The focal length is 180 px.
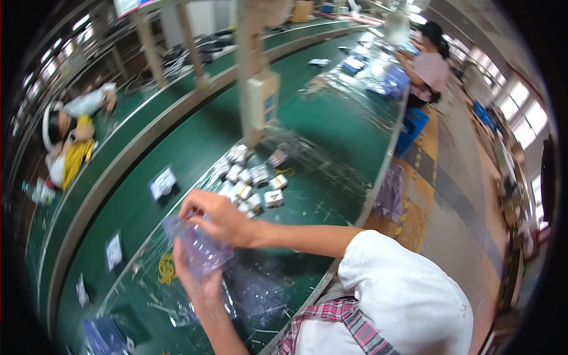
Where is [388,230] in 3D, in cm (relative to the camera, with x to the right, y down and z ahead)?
(83.2, 37.6, 117.0)

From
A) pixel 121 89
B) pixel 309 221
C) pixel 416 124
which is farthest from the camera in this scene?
pixel 416 124

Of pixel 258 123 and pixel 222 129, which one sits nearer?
pixel 258 123

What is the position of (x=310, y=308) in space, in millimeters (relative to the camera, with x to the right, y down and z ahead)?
(52, 209, 241)

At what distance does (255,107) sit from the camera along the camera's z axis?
13.75 inches

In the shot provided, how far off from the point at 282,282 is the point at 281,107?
529 mm

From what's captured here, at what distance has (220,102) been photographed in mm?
591

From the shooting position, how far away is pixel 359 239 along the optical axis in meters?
0.297

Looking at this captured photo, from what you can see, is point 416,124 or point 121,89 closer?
point 121,89

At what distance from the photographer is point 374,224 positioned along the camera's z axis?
1153 millimetres

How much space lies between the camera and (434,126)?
5.291ft

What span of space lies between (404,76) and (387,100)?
9.38 inches

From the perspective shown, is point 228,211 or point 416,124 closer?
point 228,211

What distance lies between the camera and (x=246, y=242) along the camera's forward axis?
0.884 ft

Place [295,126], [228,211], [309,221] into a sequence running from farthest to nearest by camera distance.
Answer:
[295,126]
[309,221]
[228,211]

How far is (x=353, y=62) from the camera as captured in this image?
796 mm

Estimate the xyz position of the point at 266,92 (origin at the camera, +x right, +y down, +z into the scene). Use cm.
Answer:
(-2.3, -16.4, 30.9)

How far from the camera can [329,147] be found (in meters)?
0.533

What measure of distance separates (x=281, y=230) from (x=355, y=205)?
0.856 feet

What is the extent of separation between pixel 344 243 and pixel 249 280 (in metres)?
0.219

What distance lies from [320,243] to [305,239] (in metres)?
0.031

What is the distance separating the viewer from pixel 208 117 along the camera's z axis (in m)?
0.559

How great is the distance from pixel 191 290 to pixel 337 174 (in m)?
0.450
